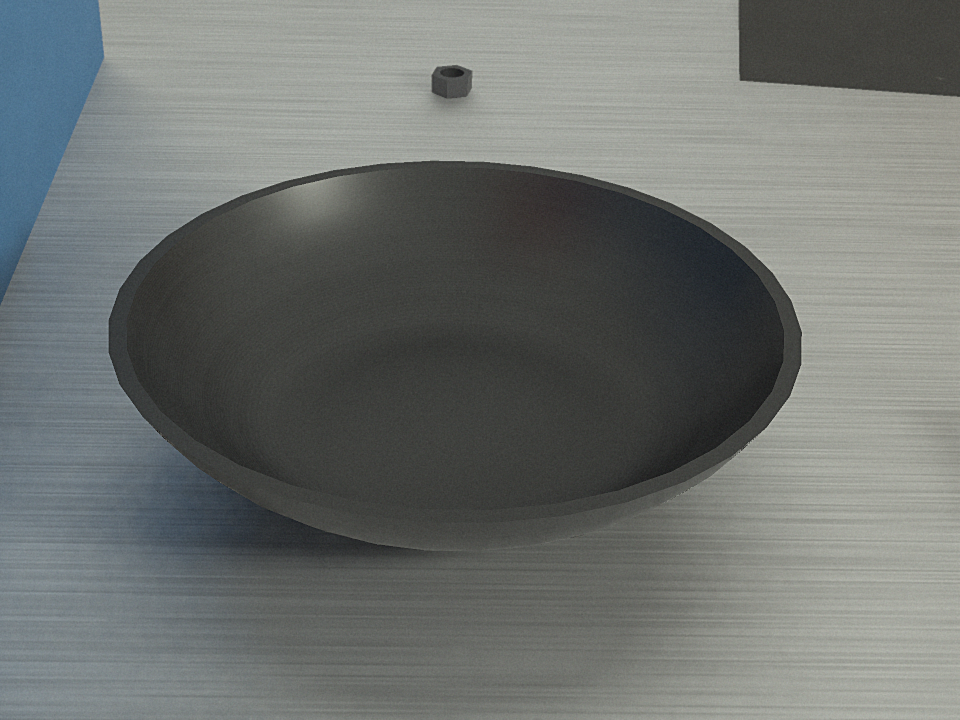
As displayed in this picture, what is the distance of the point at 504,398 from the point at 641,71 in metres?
0.170

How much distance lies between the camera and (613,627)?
0.255 meters

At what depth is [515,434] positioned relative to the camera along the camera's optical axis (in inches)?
11.47

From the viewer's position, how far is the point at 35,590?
25.9 cm

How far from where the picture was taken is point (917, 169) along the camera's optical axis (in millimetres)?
396

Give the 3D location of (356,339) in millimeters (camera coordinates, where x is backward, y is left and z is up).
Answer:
(-317, 24, 4)

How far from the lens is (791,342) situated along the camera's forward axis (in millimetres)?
278

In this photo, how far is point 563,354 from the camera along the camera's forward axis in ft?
1.031

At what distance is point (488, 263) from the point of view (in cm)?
32.9

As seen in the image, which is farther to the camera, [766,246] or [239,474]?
[766,246]

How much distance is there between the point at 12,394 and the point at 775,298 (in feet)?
0.463

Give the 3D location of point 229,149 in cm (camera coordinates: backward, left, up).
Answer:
(-39.6, 6.0, 5.1)

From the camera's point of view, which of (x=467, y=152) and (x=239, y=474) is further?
(x=467, y=152)

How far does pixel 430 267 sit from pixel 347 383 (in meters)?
0.037

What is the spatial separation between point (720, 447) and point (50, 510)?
0.370ft

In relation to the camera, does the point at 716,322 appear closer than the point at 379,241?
Yes

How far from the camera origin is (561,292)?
0.324 meters
